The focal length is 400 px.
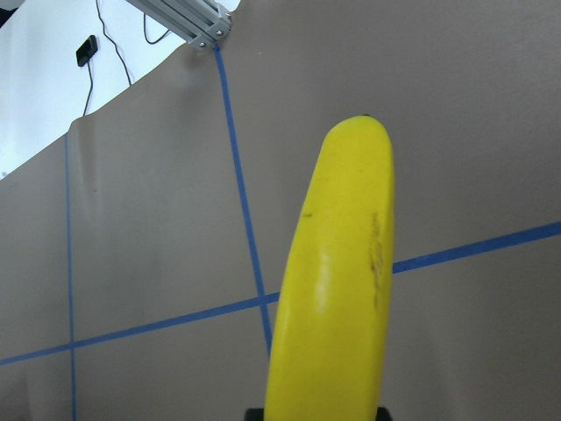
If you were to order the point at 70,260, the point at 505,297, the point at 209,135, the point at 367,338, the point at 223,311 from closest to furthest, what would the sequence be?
the point at 367,338
the point at 505,297
the point at 223,311
the point at 209,135
the point at 70,260

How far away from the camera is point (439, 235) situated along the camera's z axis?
1.220 ft

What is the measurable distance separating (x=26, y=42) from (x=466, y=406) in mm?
1438

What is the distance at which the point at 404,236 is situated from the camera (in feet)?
1.278

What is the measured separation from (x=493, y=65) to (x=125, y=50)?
2.598 feet

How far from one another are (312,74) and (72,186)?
50.8 cm

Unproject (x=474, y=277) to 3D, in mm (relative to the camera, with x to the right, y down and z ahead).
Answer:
(168, 59, 350)

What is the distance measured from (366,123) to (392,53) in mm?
279

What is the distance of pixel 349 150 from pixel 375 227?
0.138ft

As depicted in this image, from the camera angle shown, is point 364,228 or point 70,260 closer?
point 364,228

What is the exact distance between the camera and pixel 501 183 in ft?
1.148

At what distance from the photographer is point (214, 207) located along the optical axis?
1.757 feet

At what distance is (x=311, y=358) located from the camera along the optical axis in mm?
127

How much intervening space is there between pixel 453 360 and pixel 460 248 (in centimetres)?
9.7

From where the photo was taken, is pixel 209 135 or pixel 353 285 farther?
pixel 209 135

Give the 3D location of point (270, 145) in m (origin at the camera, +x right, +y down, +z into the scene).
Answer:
(-0.013, -0.079, 0.499)

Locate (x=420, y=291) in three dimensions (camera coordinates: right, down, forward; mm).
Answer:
(129, 76, 374)

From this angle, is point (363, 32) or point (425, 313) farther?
point (363, 32)

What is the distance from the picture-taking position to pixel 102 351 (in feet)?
2.039

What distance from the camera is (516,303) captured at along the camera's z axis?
33.0 cm

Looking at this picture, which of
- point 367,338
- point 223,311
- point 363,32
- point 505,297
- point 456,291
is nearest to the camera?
point 367,338

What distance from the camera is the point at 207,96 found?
1.887 ft

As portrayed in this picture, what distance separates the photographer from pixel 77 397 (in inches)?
25.14
